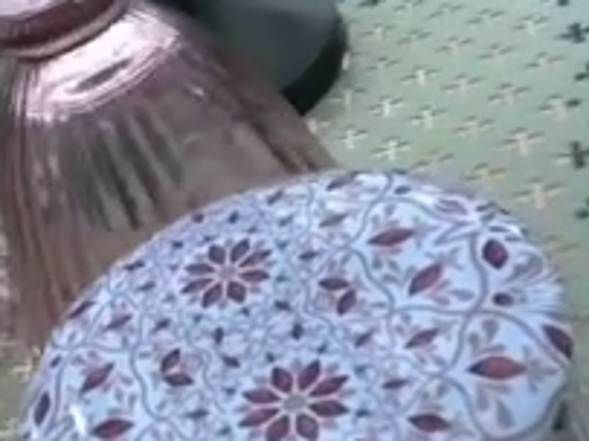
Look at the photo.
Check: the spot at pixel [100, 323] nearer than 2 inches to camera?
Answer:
nope
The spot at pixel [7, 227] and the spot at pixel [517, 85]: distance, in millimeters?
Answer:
98 millimeters
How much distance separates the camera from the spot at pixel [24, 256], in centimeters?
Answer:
15.2 centimeters
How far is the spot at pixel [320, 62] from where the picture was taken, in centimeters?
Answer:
20.3 centimeters
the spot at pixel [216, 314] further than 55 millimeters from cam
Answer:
yep
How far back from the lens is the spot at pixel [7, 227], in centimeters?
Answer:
15.4 centimeters
